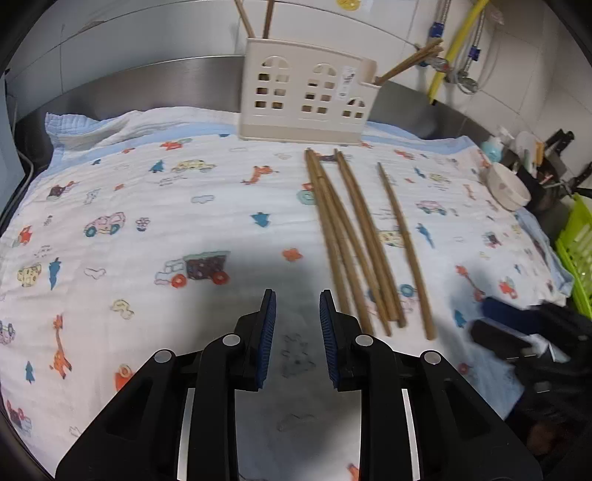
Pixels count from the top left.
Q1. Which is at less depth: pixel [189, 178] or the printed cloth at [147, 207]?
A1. printed cloth at [147, 207]

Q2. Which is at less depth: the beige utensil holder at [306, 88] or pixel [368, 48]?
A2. beige utensil holder at [306, 88]

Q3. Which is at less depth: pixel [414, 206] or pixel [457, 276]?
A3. pixel [457, 276]

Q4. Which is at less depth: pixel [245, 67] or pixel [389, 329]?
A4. pixel [389, 329]

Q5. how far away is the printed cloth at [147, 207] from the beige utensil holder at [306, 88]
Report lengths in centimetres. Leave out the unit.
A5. 22.8

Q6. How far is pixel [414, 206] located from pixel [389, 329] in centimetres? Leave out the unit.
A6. 16.9

